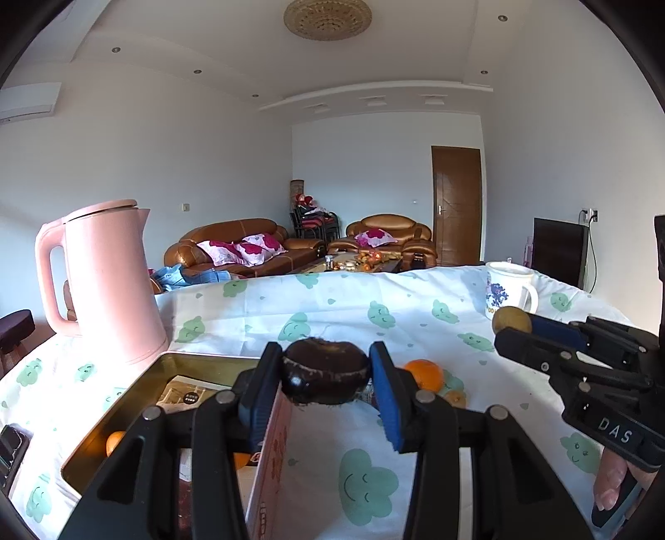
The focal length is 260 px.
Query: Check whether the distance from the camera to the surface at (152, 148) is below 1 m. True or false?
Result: false
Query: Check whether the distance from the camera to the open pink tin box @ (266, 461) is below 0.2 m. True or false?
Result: true
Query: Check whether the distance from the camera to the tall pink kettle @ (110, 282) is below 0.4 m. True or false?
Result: true
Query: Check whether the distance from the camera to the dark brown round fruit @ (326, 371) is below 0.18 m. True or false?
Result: true
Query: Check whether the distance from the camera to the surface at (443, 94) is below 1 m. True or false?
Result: false
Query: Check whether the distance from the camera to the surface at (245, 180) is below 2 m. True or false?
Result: false
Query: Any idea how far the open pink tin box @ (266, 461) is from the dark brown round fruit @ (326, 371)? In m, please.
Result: around 0.09 m
